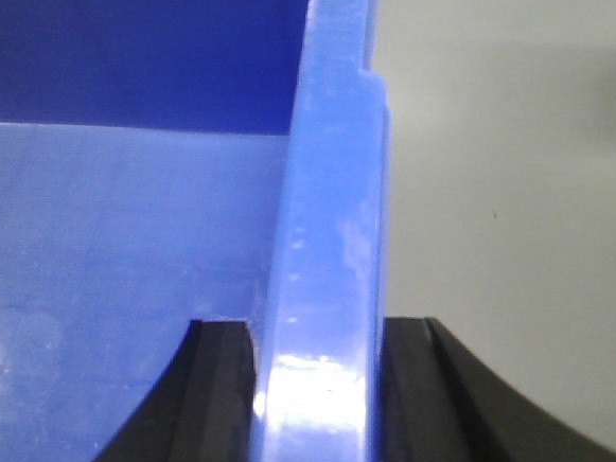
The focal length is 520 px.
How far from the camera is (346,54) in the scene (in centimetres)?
12.7

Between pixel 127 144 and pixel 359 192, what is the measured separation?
0.25 meters

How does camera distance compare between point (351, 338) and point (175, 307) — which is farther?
point (175, 307)

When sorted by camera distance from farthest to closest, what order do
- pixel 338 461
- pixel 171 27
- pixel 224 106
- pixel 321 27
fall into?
pixel 224 106 > pixel 171 27 > pixel 321 27 > pixel 338 461

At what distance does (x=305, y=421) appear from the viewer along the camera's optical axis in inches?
3.53

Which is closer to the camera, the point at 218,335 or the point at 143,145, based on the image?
the point at 218,335

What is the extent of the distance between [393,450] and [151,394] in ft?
0.13

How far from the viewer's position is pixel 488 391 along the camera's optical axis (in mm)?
85

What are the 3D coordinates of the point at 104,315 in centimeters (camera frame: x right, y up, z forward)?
(-10.6, -4.4, 27.6)

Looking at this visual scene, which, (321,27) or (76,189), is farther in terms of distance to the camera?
(76,189)

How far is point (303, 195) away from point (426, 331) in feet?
0.12

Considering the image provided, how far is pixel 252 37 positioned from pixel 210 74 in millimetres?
39

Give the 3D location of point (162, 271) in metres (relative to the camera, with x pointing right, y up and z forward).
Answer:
(-0.079, -0.022, 0.285)

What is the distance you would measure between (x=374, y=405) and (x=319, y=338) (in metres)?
0.01

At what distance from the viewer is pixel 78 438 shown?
25.7 cm

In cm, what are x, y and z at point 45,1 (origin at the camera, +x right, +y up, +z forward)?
(-12.1, 10.6, 23.9)

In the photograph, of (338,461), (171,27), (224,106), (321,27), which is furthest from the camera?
(224,106)

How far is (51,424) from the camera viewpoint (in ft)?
0.85

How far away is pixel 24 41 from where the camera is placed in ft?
0.85

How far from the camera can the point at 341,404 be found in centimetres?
9.2

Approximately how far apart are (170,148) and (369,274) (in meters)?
0.24

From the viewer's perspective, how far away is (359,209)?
0.364 ft

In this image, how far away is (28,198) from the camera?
310 mm
